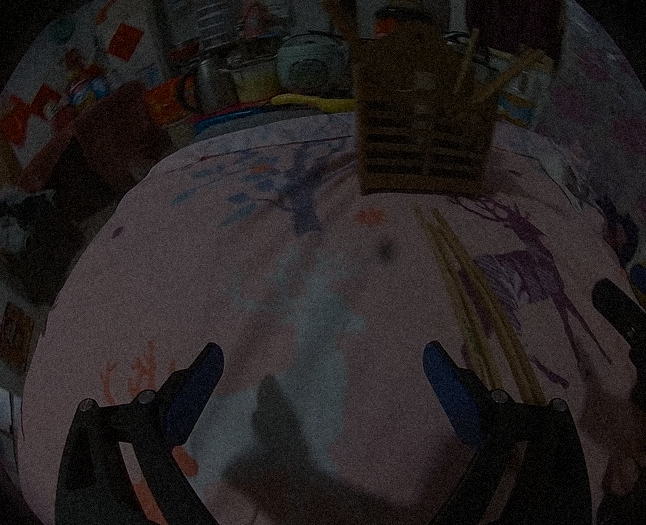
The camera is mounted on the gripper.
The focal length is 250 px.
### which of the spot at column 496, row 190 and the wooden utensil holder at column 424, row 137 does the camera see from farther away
The spot at column 496, row 190.

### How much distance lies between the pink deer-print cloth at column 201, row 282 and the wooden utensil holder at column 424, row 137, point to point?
Approx. 24.0 centimeters.

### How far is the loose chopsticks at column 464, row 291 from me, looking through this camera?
Approx. 16.1 centimeters.

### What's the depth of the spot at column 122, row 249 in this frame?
Approx. 22.7 centimeters.

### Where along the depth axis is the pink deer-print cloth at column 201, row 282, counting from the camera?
Approx. 18.3 centimeters.

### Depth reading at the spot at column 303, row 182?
Approx. 26.1 centimeters.

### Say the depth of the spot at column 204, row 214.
Approx. 24.3 centimeters.

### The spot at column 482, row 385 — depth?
Approx. 7.2 centimeters.

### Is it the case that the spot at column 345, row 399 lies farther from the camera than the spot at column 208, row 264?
No.

